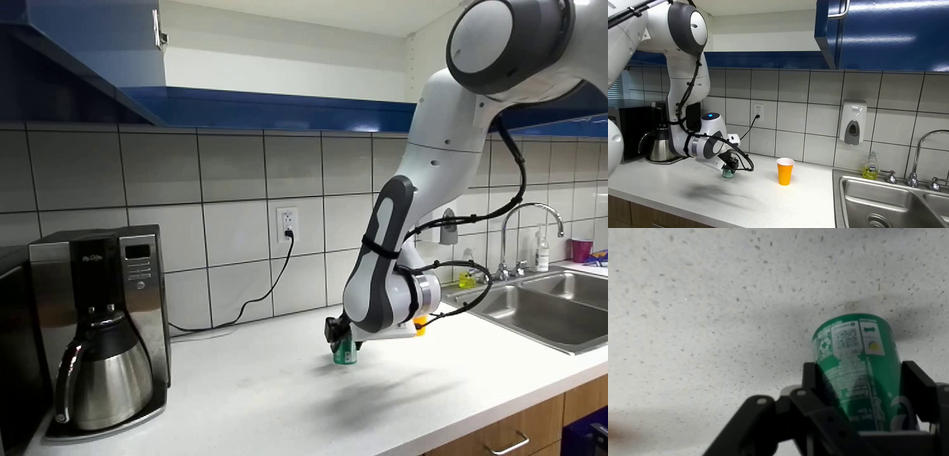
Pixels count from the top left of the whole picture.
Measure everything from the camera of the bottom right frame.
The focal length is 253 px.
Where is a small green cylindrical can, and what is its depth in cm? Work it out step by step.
Location: (855, 333)
Endpoints: (825, 384), (900, 364)
Apparent span = √((900 - 825)² + (384 - 364)²) = 78 px
Actual span ≈ 4.6 cm
Distance = focal length × actual span / apparent span = 253 × 4.6 / 78 = 14.9 cm
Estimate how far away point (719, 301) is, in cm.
17.3
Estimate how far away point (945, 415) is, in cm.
9.4
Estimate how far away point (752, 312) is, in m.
0.183
